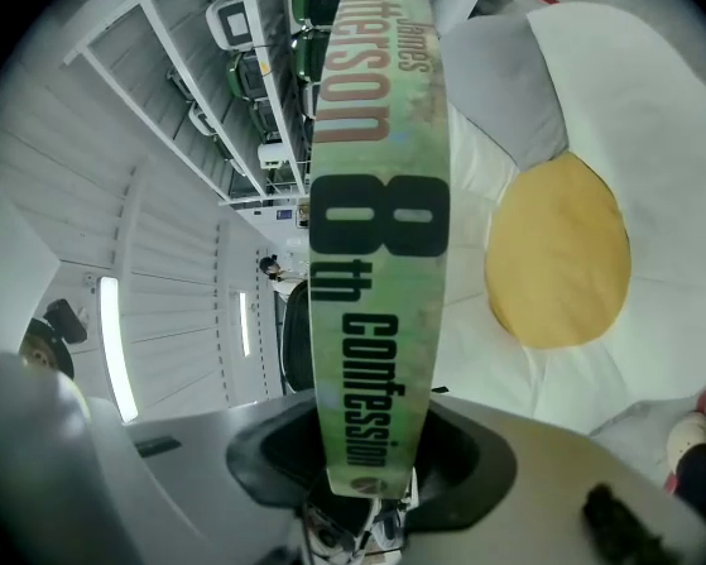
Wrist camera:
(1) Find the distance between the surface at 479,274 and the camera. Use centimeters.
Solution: 45.5
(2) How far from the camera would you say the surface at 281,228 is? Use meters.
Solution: 5.269
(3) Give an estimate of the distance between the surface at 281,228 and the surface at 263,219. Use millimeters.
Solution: 642
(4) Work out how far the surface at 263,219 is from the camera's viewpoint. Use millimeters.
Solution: 5284
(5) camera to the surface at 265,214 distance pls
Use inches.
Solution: 208.3
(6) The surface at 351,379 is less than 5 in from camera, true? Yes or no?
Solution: Yes
